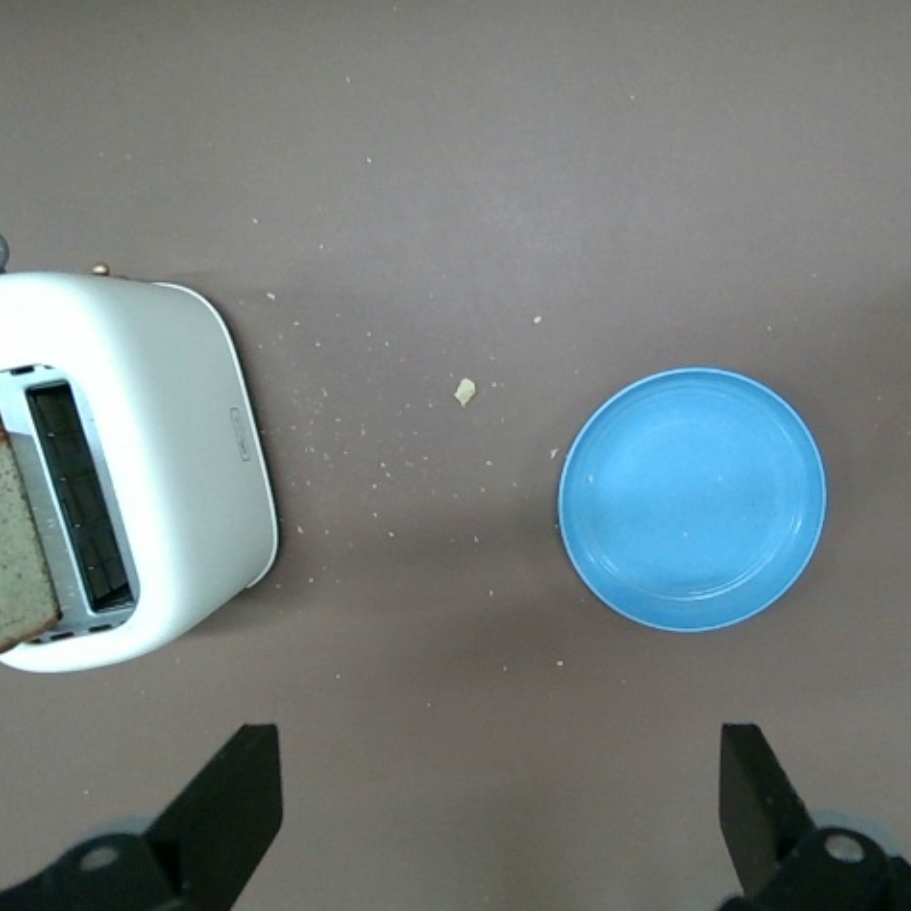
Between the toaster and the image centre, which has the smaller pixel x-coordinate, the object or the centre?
The object.
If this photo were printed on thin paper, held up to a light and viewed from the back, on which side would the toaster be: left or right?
Right.
